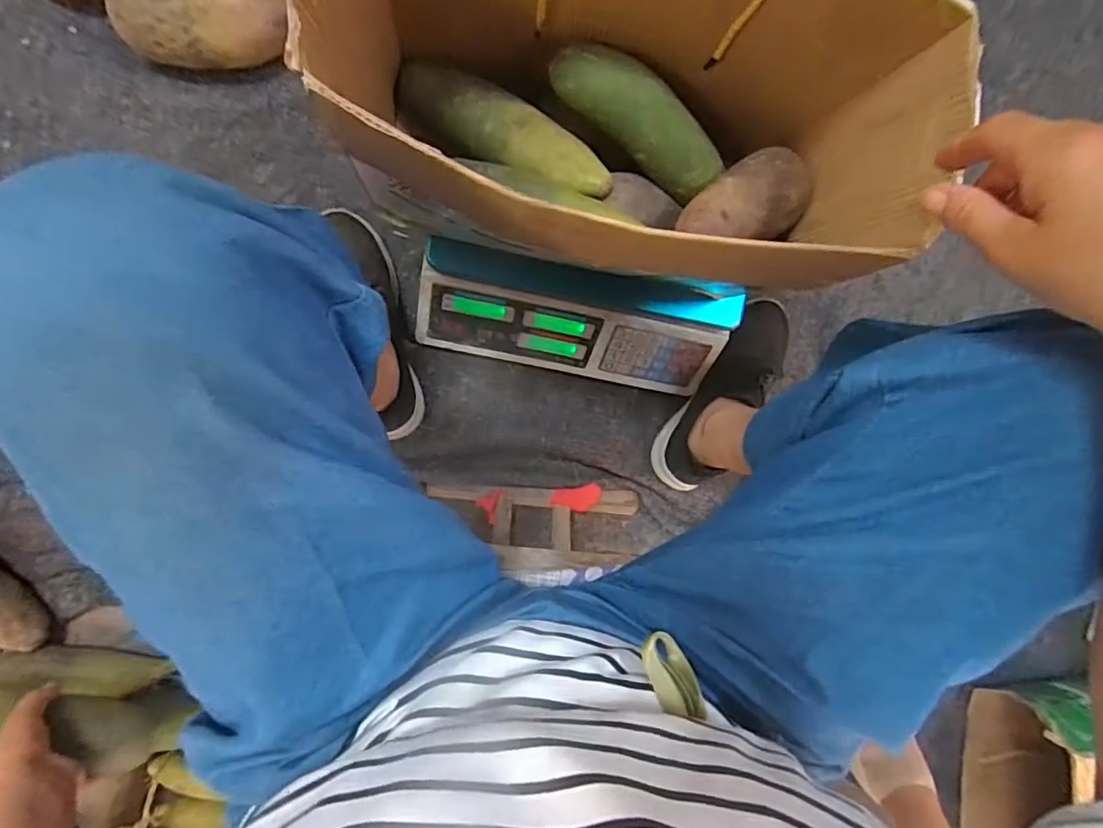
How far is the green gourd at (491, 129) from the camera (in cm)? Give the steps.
Endpoints: (397, 80), (612, 179)
Real size ≈ 19.1 cm
Apparent size = √((612 − 397)² + (179 − 80)²) = 237 px
Focal length ≈ 570 px
Depth = focal length × real size ÷ apparent size = 570 × 19.1 ÷ 237 = 45.9 cm
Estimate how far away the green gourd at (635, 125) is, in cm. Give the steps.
Endpoints: (562, 47), (713, 181)
Real size ≈ 15.8 cm
Apparent size = √((713 − 562)² + (181 − 47)²) = 202 px
Depth = focal length × real size ÷ apparent size = 570 × 15.8 ÷ 202 = 44.6 cm
